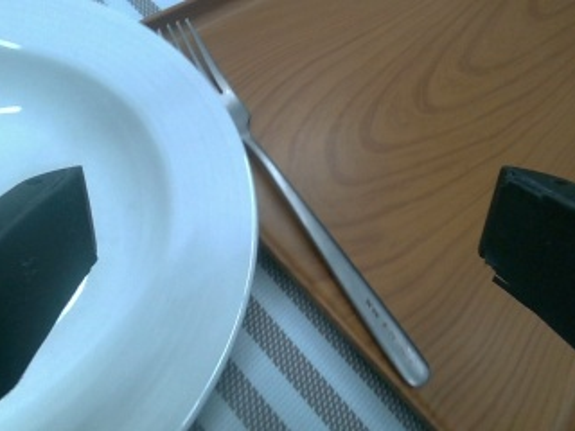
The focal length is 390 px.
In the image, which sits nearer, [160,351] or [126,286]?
[160,351]

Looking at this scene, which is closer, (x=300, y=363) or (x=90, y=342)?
(x=90, y=342)

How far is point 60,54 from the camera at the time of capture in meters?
0.157

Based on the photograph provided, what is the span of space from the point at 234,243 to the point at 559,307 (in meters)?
0.090

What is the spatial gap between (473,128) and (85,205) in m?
0.208

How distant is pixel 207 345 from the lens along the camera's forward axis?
118mm

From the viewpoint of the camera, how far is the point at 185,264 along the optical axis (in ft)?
0.431

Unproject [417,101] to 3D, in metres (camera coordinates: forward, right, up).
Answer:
(0.221, 0.072, 0.063)

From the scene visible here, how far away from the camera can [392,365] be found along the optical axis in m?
0.157

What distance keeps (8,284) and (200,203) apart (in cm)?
8.4

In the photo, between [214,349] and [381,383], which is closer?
[214,349]

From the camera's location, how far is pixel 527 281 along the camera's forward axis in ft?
0.259

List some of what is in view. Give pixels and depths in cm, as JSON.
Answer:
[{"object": "tray", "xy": [437, 126], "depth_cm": 21.7}, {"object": "plate", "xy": [105, 115], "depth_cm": 15.9}, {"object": "fork", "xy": [313, 234], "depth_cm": 17.0}]

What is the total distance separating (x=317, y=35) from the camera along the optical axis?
0.227 meters

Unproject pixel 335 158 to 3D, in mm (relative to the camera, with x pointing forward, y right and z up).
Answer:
(193, 23, 28)

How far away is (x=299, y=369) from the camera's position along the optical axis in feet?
0.500

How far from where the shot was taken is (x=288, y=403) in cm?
14.6

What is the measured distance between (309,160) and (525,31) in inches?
7.64
